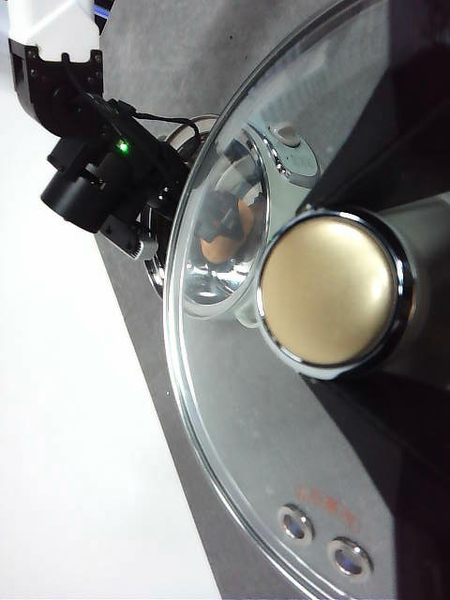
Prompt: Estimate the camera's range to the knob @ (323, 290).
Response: 10.1 centimetres

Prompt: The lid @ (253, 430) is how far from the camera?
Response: 18.7 centimetres

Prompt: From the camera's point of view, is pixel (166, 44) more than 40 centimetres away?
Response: Yep

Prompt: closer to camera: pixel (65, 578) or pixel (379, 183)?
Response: Pixel (379, 183)

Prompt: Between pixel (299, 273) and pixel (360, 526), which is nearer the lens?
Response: Pixel (299, 273)

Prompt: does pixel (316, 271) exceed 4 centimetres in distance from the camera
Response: Yep

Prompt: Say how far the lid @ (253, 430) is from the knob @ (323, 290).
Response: 10.7 centimetres

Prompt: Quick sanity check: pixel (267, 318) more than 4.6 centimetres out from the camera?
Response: Yep

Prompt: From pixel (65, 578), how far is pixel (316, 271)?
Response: 67.8 centimetres

